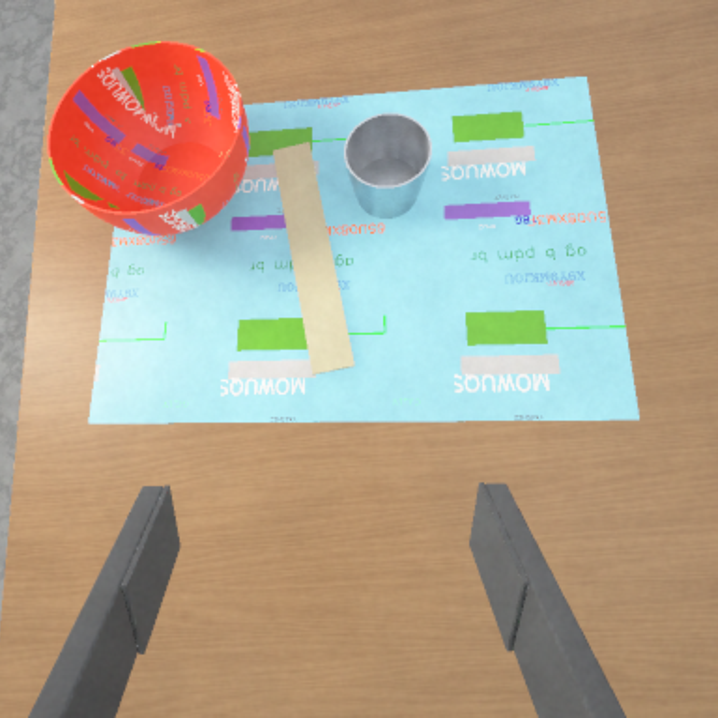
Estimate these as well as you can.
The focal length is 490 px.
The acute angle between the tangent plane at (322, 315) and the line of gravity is 90 degrees.
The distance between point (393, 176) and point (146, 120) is 199 millimeters.
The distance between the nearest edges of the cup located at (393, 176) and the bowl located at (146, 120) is 66 millimeters.
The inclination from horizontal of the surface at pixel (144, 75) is 80 degrees.
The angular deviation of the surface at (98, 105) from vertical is 10 degrees.
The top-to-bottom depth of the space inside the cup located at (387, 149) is 38 millimeters.
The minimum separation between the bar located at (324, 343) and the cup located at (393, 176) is 26 millimeters.
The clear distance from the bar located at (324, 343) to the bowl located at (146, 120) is 26 millimeters.
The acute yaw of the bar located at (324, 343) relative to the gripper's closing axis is 80 degrees.
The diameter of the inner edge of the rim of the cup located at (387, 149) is 54 millimeters.
